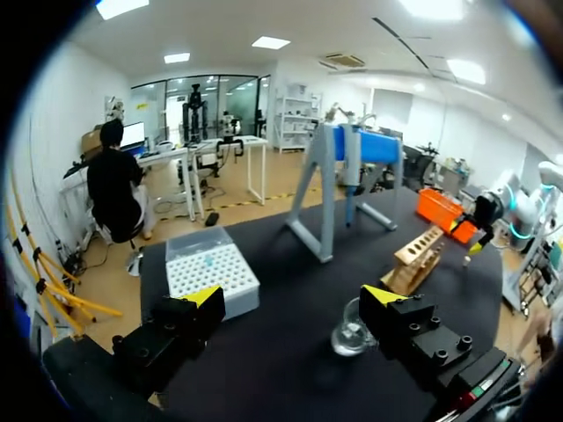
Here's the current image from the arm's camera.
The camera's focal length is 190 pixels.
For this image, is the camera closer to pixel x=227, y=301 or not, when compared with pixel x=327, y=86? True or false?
true
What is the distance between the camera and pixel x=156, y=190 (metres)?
2.3 metres
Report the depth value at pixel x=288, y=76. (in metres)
3.7 metres
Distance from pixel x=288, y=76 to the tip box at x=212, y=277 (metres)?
5.1 metres
